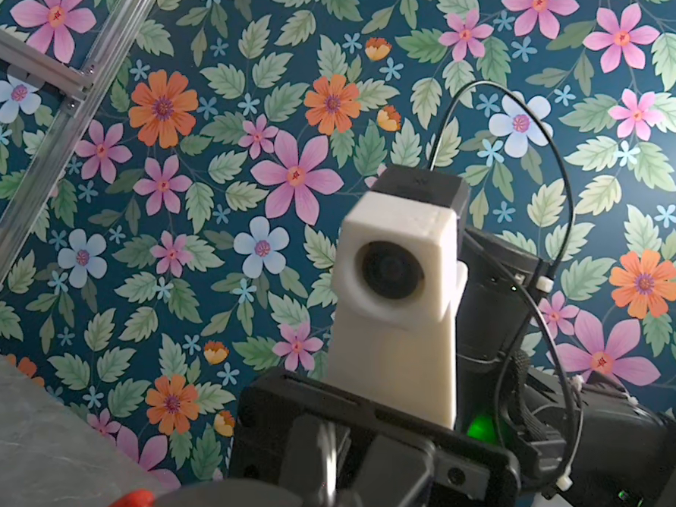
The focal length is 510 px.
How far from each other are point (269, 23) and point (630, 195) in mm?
583

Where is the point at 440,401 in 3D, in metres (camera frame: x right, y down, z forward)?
(0.037, 0.050, 0.187)

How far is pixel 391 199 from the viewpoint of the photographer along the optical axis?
15.5 cm

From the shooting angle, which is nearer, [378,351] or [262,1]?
[378,351]

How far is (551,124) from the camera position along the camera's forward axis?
721 millimetres

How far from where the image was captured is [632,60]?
704 mm

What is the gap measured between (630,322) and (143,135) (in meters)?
0.773

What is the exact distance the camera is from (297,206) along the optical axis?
0.780 m

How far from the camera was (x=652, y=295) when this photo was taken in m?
0.700

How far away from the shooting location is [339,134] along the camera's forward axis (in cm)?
77.1

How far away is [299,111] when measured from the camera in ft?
2.562

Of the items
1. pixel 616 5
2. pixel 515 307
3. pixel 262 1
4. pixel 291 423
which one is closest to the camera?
pixel 291 423

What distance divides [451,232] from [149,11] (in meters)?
0.840

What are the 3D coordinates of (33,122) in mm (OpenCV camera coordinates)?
(-471, -190, 776)

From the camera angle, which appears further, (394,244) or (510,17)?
(510,17)

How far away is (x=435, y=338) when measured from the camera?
7.01 inches

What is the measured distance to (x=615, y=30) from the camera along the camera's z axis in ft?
2.321

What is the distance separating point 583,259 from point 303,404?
639 millimetres

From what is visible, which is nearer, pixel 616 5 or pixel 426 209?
pixel 426 209

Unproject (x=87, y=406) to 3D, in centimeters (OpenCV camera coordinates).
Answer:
(-40.0, 22.6, 81.9)

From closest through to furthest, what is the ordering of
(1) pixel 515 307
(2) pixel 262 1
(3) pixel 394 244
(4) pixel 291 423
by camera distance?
1. (3) pixel 394 244
2. (4) pixel 291 423
3. (1) pixel 515 307
4. (2) pixel 262 1

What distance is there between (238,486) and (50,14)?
79.7cm

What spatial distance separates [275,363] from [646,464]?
0.504 m
